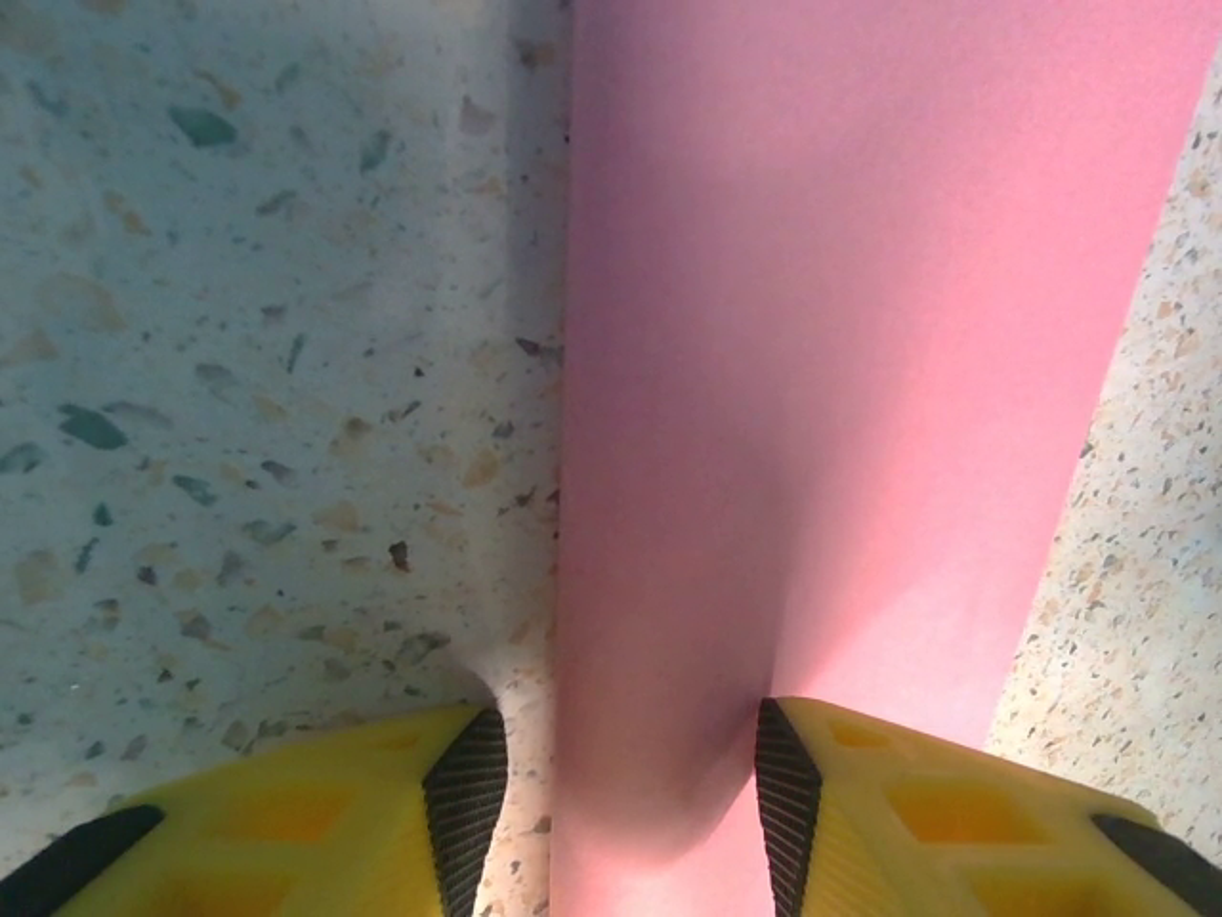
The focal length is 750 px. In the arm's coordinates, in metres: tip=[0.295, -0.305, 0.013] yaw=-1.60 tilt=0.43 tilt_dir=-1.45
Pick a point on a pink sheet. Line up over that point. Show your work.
Pink sheet: pixel (863, 218)
Going straight down, the gripper lands at: (611, 714)
Offset right in the picture ≈ 0.030 m
Offset up in the picture ≈ 0.060 m
Picture right, in the arm's axes = (cos(yaw), sin(yaw)) = (cos(-1.60), sin(-1.60)) = (-0.029, -1.000)
Picture up, in the arm's axes = (-sin(yaw), cos(yaw)) = (1.000, -0.029)
Move = offset right × picture right + offset up × picture up = 0.030 × (-0.029, -1.000) + 0.060 × (1.000, -0.029) = (0.059, -0.032) m
New position = tip + move = (0.295, -0.305) + (0.059, -0.032) = (0.354, -0.337) m
Length of the move = √(0.059² + (-0.032)²) = 0.067 m
Lined up already (within 0.02 m)? 0.067 ≥ 0.02, so no
